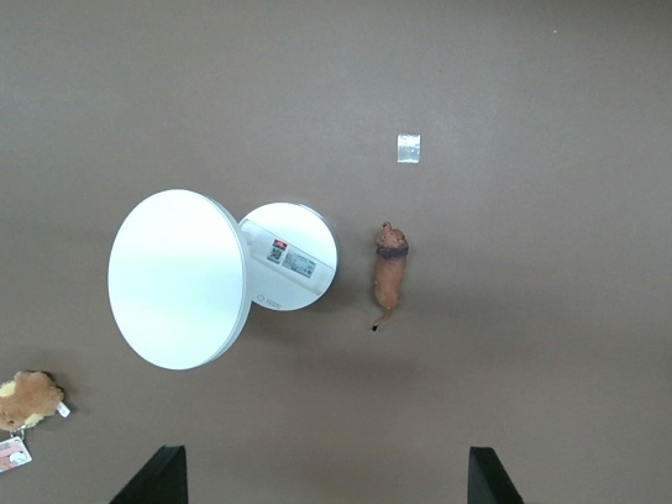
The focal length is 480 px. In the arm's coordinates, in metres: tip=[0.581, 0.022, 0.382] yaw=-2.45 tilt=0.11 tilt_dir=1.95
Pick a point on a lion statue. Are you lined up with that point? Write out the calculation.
Lion statue: at (388, 272)
Where the gripper would land: (362, 265)
Offset right in the image ≈ 0.028 m
Offset up in the image ≈ 0.003 m
Image right, in the arm's axes = (cos(yaw), sin(yaw)) = (cos(-2.45), sin(-2.45)) = (-0.770, -0.638)
Image up, in the arm's axes = (-sin(yaw), cos(yaw)) = (0.638, -0.770)
Move = offset right × image right + offset up × image up = 0.028 × (-0.770, -0.638) + 0.003 × (0.638, -0.770) = (-0.020, -0.020) m
Goal = tip + move = (0.581, 0.022) + (-0.020, -0.020) = (0.561, 0.002) m
Length of the move = √((-0.020)² + (-0.020)²) = 0.028 m
Lined up (within 0.02 m)? 0.028 ≥ 0.02, so no
